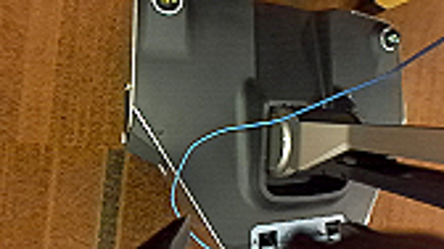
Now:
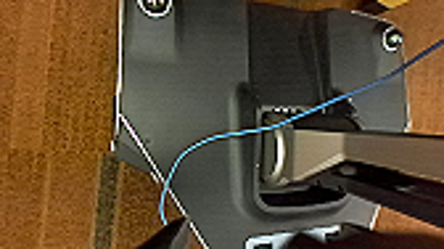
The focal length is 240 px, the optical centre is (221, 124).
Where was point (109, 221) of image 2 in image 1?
[114, 213]
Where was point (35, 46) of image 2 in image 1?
[43, 41]
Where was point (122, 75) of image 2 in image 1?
[136, 70]
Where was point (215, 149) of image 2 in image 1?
[224, 141]
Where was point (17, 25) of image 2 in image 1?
[25, 20]
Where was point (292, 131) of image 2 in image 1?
[297, 123]
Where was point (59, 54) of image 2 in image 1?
[67, 49]
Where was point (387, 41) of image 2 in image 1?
[385, 40]
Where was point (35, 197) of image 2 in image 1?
[42, 189]
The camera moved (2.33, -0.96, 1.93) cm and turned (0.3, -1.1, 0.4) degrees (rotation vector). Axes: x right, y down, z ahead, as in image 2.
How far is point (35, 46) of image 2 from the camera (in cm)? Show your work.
In image 1: (43, 41)
Lens distortion: small
With the camera's turn undone = (43, 41) rotated by (-0.3, 1.1, -0.4) degrees = (50, 45)
Shift in x = 50 - 35 = 15 px
Pixels from centre = 50 - 221 = -171 px
Depth = (focal length × move right - pixels from centre × move ahead) / shift = (240 × 2.33 - (-171) × 1.93) / 15 = (559.2 - (-330.03)) / 15 = 889.23 / 15 = 59.3 cm
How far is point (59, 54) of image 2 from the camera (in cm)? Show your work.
In image 1: (67, 49)
Lens distortion: small
With the camera's turn undone = (67, 49) rotated by (-0.3, 1.1, -0.4) degrees = (73, 52)
Shift in x = 73 - 59 = 14 px
Pixels from centre = 73 - 221 = -148 px
Depth = (focal length × move right - pixels from centre × move ahead) / shift = (240 × 2.33 - (-148) × 1.93) / 14 = (559.2 - (-285.64)) / 14 = 844.84 / 14 = 60.3 cm
